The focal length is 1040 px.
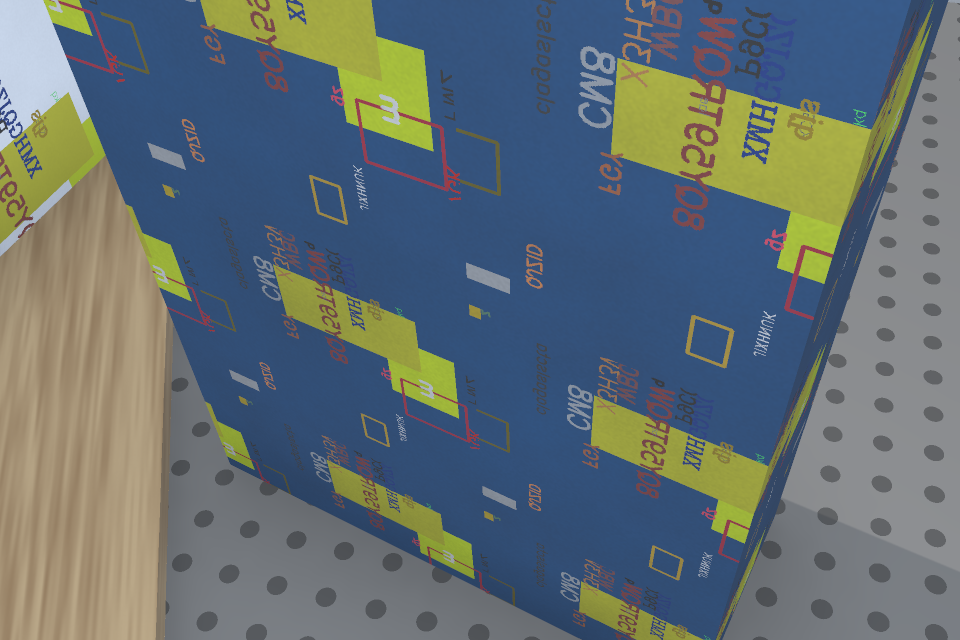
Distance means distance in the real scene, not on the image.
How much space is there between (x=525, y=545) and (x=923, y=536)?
0.120m

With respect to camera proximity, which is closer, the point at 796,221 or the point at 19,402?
the point at 796,221

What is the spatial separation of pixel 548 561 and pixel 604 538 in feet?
0.087

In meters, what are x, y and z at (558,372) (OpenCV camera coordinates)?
(0.015, 0.010, 0.197)

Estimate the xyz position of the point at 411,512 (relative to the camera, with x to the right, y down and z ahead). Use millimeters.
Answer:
(-18, 51, 275)

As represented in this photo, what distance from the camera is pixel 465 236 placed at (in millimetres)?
182

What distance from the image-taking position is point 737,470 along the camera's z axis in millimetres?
190

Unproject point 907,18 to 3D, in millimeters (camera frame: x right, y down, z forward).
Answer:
(48, -34, 118)

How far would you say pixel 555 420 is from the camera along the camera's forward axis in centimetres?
20.9

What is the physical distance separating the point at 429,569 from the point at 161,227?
0.122 metres

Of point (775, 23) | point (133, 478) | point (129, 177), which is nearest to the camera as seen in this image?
point (775, 23)

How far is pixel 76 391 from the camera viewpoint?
329mm

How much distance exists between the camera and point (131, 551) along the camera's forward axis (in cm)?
29.1

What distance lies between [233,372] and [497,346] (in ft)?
0.317

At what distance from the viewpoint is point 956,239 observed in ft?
1.207

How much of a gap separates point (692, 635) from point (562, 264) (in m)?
0.113

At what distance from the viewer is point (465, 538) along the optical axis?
0.269 metres

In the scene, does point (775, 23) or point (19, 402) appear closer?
point (775, 23)

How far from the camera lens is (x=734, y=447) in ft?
0.608

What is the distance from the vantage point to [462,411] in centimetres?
22.5

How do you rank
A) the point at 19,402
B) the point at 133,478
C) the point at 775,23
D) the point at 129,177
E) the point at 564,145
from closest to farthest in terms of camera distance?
the point at 775,23 → the point at 564,145 → the point at 129,177 → the point at 133,478 → the point at 19,402

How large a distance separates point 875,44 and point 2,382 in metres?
0.294
